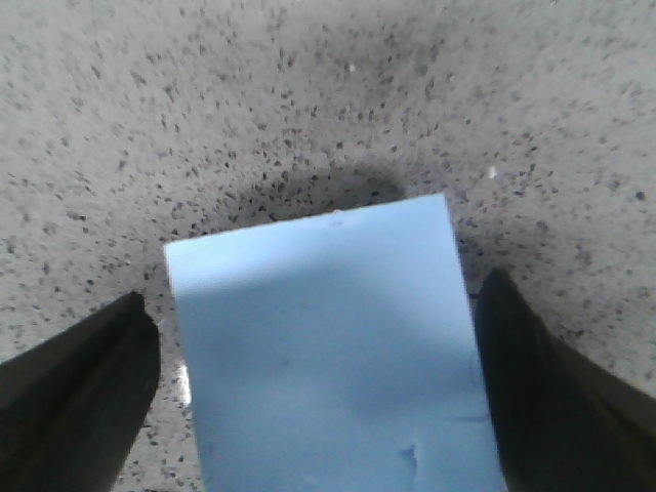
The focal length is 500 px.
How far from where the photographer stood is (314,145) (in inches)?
6.19

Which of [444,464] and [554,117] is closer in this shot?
[444,464]

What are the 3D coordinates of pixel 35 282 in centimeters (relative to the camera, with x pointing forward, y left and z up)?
(16.0, 9.3, -1.9)

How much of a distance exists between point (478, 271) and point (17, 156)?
14.9 cm

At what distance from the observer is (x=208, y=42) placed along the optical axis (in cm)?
16.0

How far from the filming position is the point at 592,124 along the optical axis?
0.507ft

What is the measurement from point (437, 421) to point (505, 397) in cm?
1.4

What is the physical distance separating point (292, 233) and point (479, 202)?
0.08 m

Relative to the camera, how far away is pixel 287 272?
0.10 metres

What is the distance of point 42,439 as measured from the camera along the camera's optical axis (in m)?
0.07

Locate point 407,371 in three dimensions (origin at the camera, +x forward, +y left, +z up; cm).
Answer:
(9.5, -1.5, -2.8)

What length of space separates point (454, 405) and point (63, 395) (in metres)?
0.07

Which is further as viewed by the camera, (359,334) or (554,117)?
(554,117)

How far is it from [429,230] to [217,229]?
0.268 feet

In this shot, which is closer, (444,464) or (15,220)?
(444,464)

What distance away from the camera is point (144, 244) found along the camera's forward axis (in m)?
0.16

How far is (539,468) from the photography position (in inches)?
3.26

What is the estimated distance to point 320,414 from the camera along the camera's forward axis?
0.315ft

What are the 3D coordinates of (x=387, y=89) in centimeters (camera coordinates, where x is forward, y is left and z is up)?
(15.7, -1.8, 4.2)

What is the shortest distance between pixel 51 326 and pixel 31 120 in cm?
6.6

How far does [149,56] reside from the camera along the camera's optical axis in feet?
0.53
